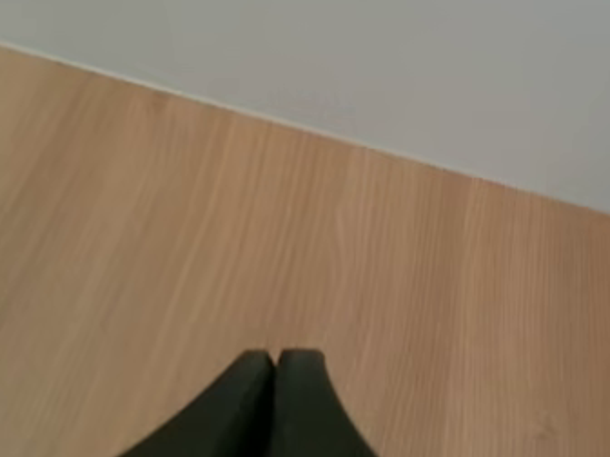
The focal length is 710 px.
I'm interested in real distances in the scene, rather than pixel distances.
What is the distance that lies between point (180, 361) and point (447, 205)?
198 mm

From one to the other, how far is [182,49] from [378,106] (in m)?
0.13

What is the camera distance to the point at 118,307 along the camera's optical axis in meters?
0.40

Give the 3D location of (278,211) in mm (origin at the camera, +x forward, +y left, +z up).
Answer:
(441, 16, 11)

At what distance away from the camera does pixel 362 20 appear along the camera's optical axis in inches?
15.20

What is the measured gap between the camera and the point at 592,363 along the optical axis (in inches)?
16.60

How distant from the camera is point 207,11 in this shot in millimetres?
405

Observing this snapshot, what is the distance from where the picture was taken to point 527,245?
1.502 ft

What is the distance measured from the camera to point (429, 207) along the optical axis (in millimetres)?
461

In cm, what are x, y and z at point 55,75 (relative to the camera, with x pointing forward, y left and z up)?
(46.6, 16.2, 10.1)

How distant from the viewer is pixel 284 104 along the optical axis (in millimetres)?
459

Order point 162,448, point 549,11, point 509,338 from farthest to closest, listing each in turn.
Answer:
point 509,338 > point 549,11 > point 162,448

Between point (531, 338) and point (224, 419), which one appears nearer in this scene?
point (224, 419)

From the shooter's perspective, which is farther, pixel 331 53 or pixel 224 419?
pixel 331 53

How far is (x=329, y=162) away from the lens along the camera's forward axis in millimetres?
466

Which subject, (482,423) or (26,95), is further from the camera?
(26,95)

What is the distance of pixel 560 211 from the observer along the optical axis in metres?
0.48

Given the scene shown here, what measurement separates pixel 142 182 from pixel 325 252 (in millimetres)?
120

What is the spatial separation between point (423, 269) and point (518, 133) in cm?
10.5

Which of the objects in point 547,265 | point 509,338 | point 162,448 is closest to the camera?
point 162,448

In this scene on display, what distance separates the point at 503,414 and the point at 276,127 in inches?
9.07

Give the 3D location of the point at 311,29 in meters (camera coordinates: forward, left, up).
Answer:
(0.400, -0.004, 0.115)

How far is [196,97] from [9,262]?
0.515 ft
